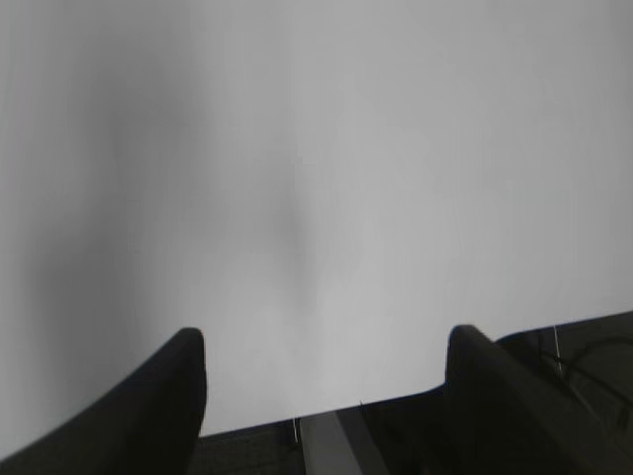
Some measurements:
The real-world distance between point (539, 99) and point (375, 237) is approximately 10.9 centimetres.
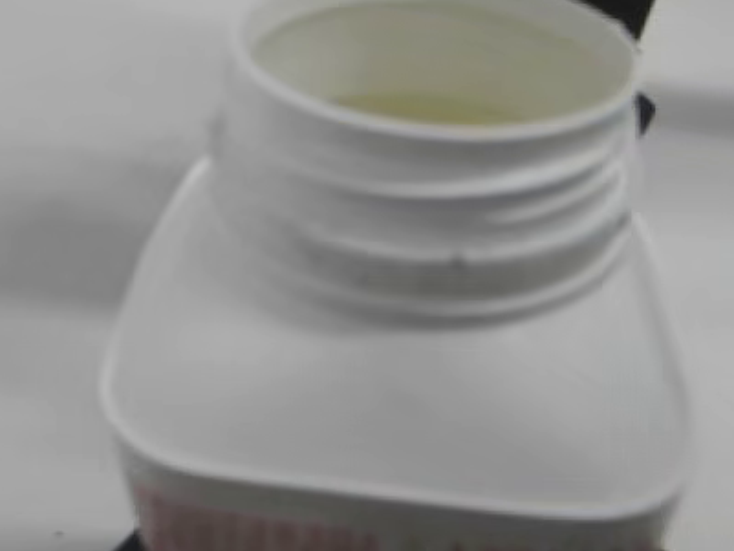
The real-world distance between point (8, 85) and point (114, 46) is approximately 4.5 centimetres.
